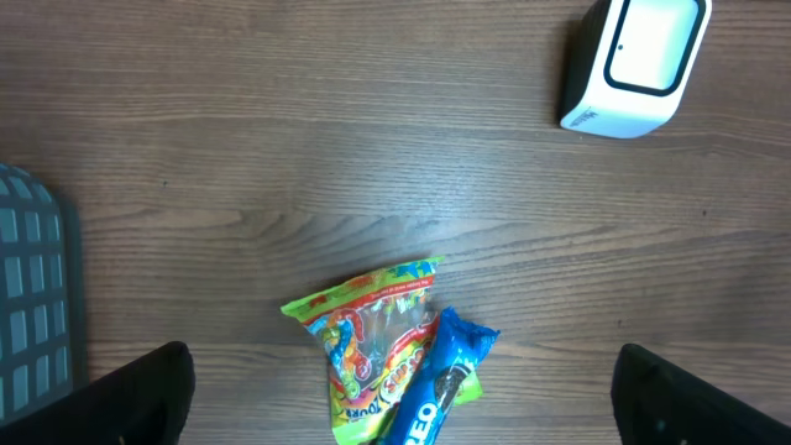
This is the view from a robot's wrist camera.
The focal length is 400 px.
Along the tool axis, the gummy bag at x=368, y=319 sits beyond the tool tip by 7 in.
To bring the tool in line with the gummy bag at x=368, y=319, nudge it left.
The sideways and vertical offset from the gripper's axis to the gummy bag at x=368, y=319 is 1 in left and 6 in down.
